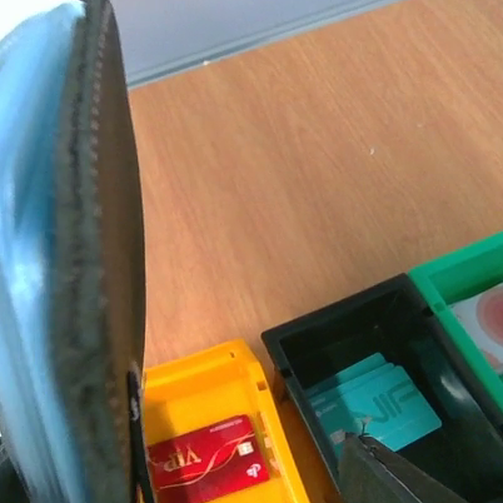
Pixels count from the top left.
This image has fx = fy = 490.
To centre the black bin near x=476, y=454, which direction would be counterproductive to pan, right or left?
Left.
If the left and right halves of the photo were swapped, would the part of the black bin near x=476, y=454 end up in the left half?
Yes.
